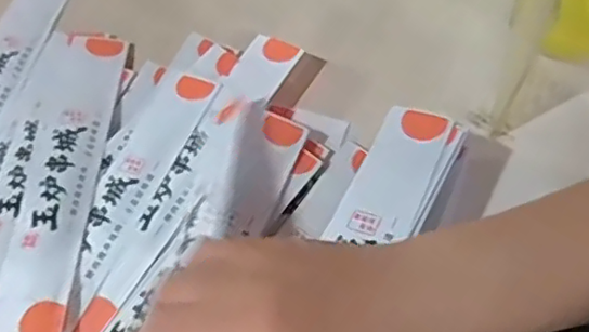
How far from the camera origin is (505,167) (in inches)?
20.88

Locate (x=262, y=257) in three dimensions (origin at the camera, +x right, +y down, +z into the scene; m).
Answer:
(-0.014, 0.040, 0.301)

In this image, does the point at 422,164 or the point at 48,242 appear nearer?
the point at 422,164

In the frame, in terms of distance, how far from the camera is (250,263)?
0.978 feet

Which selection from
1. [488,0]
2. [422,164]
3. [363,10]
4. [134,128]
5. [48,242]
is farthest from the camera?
[488,0]

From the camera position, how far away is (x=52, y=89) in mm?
553

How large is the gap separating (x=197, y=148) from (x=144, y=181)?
4.4 cm

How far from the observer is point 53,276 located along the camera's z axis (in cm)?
45.5

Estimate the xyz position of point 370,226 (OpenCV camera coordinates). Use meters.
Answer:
(0.046, 0.036, 0.407)

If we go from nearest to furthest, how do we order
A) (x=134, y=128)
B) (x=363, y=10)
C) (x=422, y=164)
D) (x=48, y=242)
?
1. (x=422, y=164)
2. (x=48, y=242)
3. (x=134, y=128)
4. (x=363, y=10)

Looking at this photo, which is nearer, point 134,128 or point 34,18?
point 134,128

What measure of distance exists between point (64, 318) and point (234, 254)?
0.623ft

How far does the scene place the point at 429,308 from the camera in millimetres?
285

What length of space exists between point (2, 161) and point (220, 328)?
323 millimetres

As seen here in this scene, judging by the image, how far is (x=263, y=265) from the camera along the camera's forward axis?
0.297m

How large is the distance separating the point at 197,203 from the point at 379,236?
0.395 ft

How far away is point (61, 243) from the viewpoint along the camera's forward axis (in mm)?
469

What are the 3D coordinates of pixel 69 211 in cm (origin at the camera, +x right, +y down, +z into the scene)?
(-15.6, 3.1, 48.5)

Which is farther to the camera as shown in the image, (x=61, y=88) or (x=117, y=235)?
(x=61, y=88)

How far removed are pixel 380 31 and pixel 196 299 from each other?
35.9cm

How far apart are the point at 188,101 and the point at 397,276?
0.287 metres

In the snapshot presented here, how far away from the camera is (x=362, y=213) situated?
1.354ft

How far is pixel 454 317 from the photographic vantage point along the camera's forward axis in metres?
0.286
